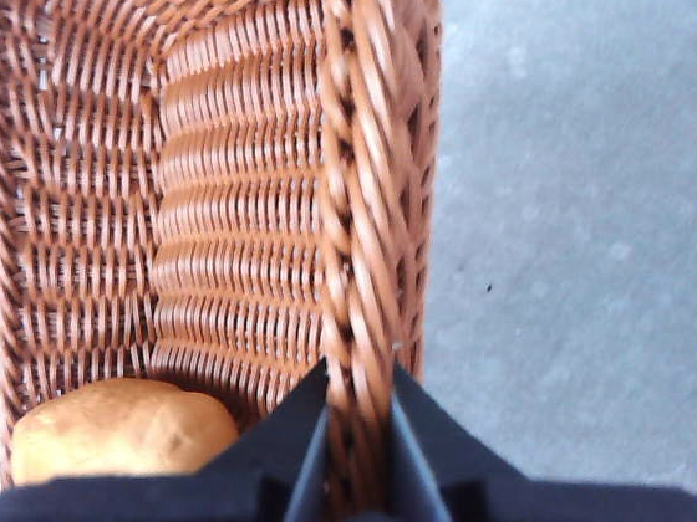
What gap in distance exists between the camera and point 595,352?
348 millimetres

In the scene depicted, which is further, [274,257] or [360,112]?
[274,257]

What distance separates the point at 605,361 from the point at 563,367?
25mm

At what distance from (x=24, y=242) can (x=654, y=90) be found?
37.4cm

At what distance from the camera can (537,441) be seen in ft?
1.15

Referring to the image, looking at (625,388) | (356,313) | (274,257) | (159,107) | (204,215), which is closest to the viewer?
(356,313)

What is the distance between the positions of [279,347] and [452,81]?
310 millimetres

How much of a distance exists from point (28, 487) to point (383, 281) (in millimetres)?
63

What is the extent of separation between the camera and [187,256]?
0.22 m

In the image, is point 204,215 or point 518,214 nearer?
point 204,215

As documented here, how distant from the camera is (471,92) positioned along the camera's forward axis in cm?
41.6

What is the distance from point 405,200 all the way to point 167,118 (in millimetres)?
152

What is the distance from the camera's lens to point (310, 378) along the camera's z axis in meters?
0.12

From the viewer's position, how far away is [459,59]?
42.6 cm

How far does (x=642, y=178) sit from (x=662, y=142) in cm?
2.7

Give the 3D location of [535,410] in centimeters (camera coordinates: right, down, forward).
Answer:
(11.9, 9.5, 35.4)

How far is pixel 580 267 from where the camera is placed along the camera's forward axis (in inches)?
14.22

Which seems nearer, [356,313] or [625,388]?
[356,313]

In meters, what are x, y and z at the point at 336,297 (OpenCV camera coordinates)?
(-0.002, 0.007, 0.104)

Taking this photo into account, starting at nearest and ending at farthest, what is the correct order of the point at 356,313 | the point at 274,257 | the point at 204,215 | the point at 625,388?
the point at 356,313, the point at 274,257, the point at 204,215, the point at 625,388

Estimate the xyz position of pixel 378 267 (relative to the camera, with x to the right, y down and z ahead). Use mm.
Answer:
(6, 1, 103)

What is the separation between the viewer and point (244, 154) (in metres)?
0.20

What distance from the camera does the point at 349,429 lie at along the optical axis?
0.11 m
